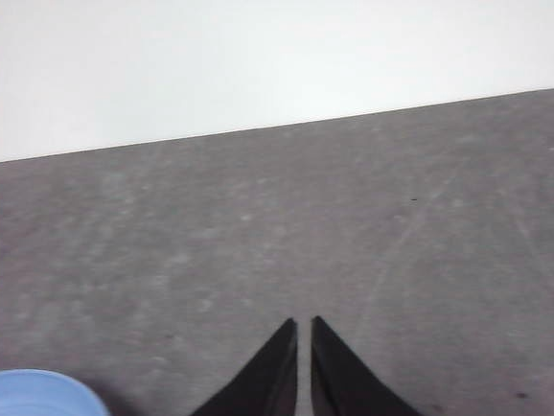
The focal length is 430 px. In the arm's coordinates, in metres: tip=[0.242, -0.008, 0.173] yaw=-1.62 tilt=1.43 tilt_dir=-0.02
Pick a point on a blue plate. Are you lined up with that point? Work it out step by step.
Blue plate: pixel (41, 409)
Spot straight below the gripper: below the picture
Gap right in the picture: about -0.203 m
Gap up in the picture: about 0.100 m
Picture right, in the arm's axes = (cos(yaw), sin(yaw)) = (cos(-1.62), sin(-1.62)) = (-0.049, -0.999)
Picture up, in the arm's axes = (-sin(yaw), cos(yaw)) = (0.999, -0.049)
Move = gap right * picture right + gap up * picture up = -0.203 * (-0.049, -0.999) + 0.100 * (0.999, -0.049) = (0.110, 0.198) m
Target = tip + move = (0.242, -0.008) + (0.110, 0.198) = (0.352, 0.190) m
Length of the move = sqrt(0.110^2 + 0.198^2) = 0.227 m
Lined up (within 0.02 m)? 0.227 >= 0.02, so no
